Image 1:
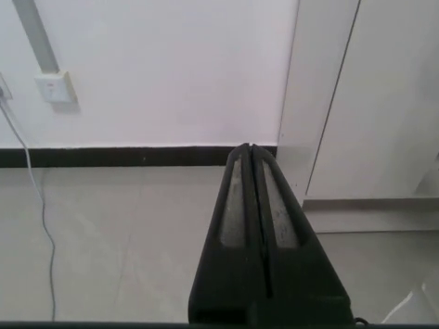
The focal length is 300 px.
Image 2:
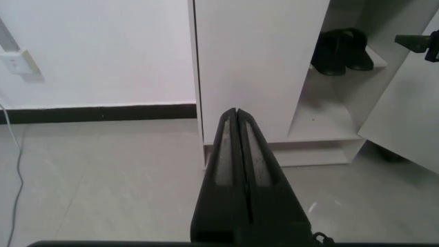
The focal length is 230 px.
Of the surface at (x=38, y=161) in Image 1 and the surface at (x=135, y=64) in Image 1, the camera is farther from the surface at (x=38, y=161) in Image 1.
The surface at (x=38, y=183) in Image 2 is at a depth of 51.6 centimetres.
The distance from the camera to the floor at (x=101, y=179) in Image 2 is 52.5 centimetres.
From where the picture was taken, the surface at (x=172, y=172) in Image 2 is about 54.4 centimetres away.
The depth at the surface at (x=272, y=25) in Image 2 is 31.6 centimetres.
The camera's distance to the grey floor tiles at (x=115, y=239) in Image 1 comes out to 54.3 centimetres.
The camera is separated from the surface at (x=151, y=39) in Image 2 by 50.8 centimetres.
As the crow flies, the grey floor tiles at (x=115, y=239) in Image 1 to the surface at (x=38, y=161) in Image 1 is 25.3 centimetres.
